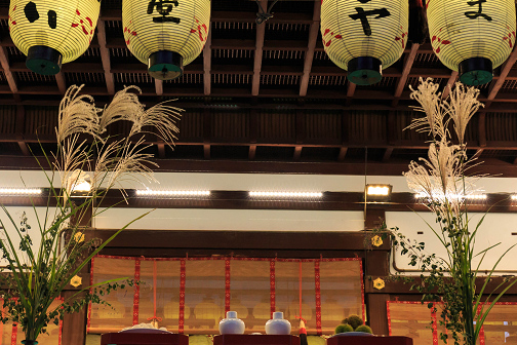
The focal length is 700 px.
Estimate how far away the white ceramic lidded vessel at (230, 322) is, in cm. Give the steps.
Opposite edges: (218, 324), (245, 324)
Actual size ≈ 14.2 cm
Apparent size = 245 - 218 = 27 px
Distance from the camera = focal length · actual size / apparent size = 700 · 14.2 / 27 = 368.1 cm
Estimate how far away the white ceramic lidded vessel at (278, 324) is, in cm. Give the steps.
Opposite edges: (264, 326), (291, 326)
Actual size ≈ 14.7 cm
Apparent size = 291 - 264 = 27 px
Distance from the camera = focal length · actual size / apparent size = 700 · 14.7 / 27 = 381.1 cm
